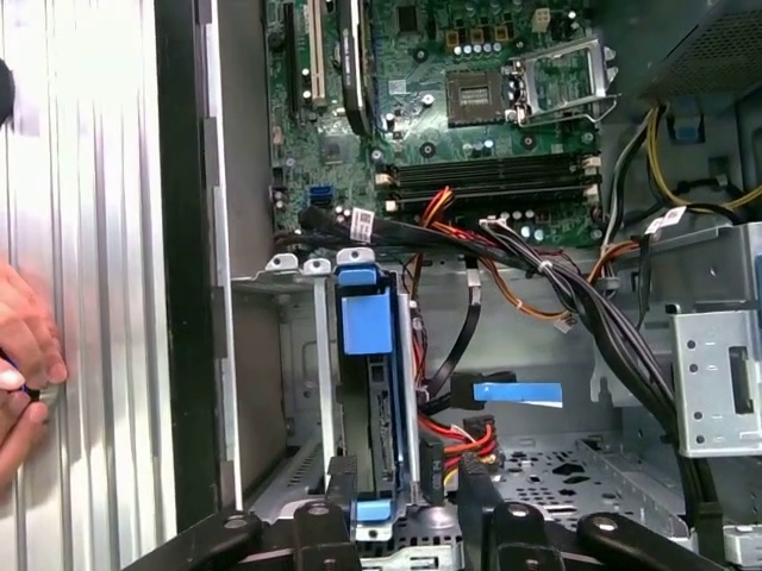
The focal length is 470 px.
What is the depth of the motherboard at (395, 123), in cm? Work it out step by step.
Actual size: about 24.4 cm
Opposite edges: (270, 123), (595, 123)
Size in pixels = 595 - 270 = 325 px
Depth = focal length * actual size / size in pixels = 470 * 24.4 / 325 = 35.3 cm
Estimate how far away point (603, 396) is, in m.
0.299
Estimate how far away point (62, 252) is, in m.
0.391
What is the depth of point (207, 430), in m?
0.199
